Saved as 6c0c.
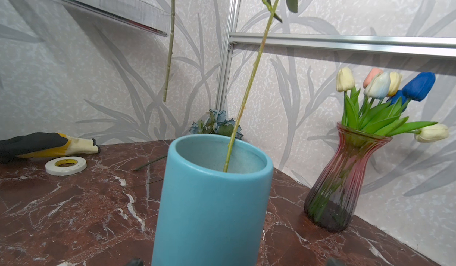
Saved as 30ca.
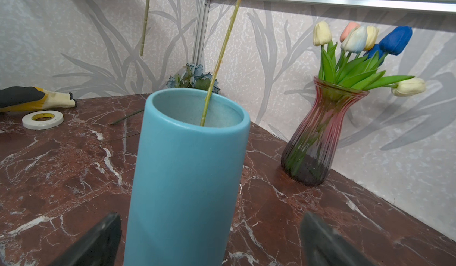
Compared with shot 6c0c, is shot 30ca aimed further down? yes
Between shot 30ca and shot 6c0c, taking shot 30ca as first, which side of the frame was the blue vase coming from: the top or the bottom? the top
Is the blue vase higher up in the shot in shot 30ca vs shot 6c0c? yes
